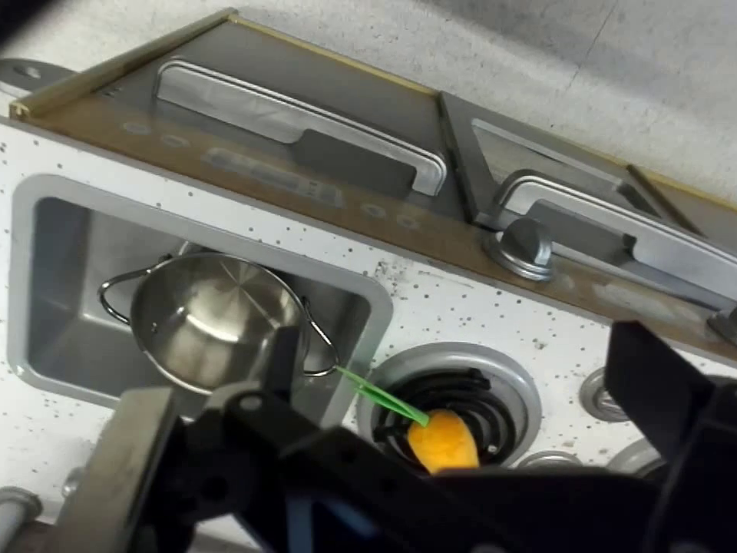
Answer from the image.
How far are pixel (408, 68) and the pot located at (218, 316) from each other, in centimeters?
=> roughly 61.8 centimeters
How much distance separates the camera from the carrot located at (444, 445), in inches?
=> About 15.1 inches from the camera.
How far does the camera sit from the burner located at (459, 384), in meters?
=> The burner located at (459, 384) sits about 0.396 meters away.
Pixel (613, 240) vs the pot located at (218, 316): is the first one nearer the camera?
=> Nope
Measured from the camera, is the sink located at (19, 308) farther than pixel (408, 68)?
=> Nope
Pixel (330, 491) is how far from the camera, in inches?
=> 3.4 inches or so.
